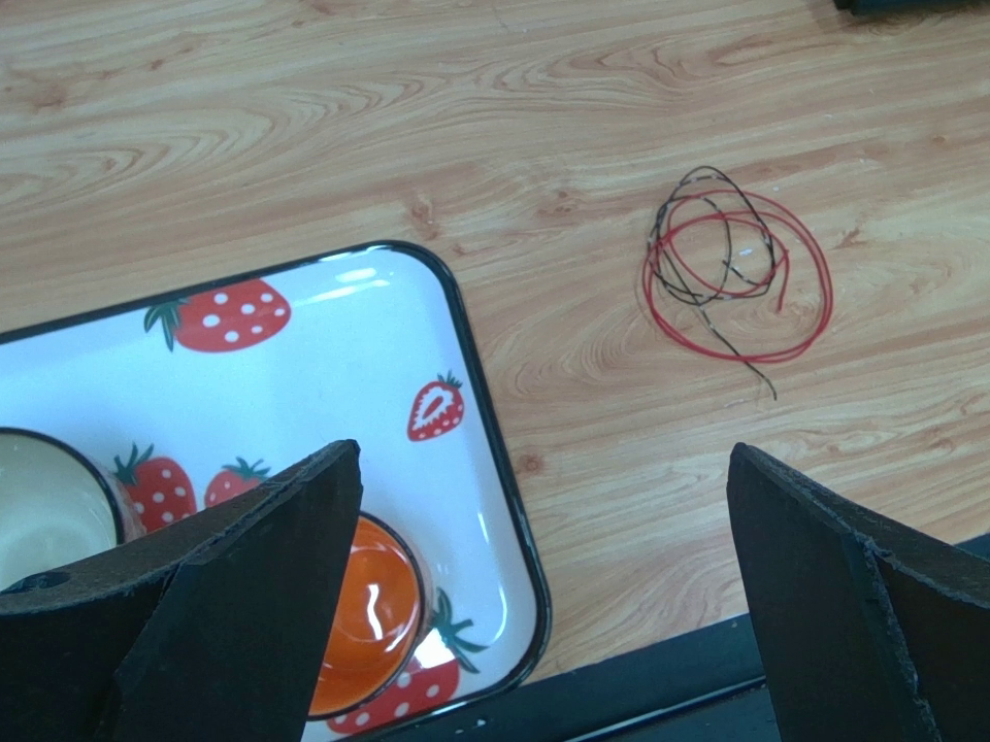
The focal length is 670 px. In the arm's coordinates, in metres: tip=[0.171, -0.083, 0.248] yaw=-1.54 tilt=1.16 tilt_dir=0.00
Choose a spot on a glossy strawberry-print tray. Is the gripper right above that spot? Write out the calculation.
Glossy strawberry-print tray: pixel (342, 357)
Going straight down, the gripper lands at: (519, 527)
Error right in the picture ~ -0.106 m
Error up in the picture ~ 0.098 m
Picture right, in the arm's axes = (cos(yaw), sin(yaw)) = (cos(-1.54), sin(-1.54)) = (0.031, -1.000)
Picture up, in the arm's axes = (-sin(yaw), cos(yaw)) = (1.000, 0.031)
Move = error right * picture right + error up * picture up = -0.106 * (0.031, -1.000) + 0.098 * (1.000, 0.031) = (0.095, 0.109) m
Goal = tip + move = (0.171, -0.083) + (0.095, 0.109) = (0.266, 0.026) m
Length of the move = sqrt(0.095**2 + 0.109**2) = 0.145 m
Lined up (within 0.02 m)? 0.145 >= 0.02, so no
